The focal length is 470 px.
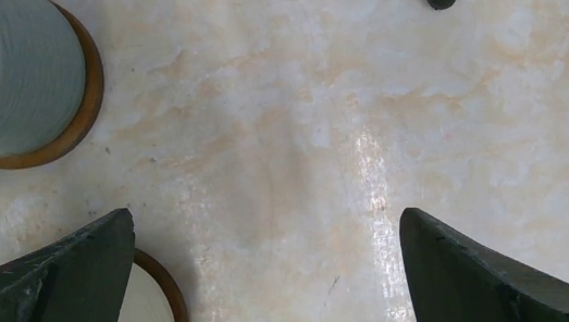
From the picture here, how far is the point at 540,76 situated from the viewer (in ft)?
0.966

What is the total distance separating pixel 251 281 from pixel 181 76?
0.448 feet

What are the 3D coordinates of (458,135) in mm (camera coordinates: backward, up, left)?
(-296, 16, -109)

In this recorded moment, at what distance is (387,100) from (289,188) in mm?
82

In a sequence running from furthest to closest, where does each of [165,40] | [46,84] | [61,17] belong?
[165,40] > [61,17] > [46,84]

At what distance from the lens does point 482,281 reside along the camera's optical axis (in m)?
0.092

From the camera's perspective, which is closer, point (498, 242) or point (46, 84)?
point (46, 84)

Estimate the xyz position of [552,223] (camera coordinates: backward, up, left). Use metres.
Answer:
(-0.298, -0.039, -0.169)

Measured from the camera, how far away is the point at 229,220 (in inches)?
11.72

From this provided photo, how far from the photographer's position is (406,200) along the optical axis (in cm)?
29.7

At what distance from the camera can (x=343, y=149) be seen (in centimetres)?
29.6

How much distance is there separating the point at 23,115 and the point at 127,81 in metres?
0.077

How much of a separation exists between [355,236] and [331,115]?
3.05 inches

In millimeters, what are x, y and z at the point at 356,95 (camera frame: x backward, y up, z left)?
(-295, 41, -45)

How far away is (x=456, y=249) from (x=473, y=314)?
15mm

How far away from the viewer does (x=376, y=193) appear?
0.975 ft

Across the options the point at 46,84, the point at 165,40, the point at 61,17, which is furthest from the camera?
the point at 165,40

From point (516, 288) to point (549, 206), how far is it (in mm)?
248

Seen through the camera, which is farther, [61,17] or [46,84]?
[61,17]

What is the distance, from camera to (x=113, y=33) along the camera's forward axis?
293 millimetres

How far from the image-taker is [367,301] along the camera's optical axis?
0.300 metres

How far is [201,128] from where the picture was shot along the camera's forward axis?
29.5 centimetres

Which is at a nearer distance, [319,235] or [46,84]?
[46,84]
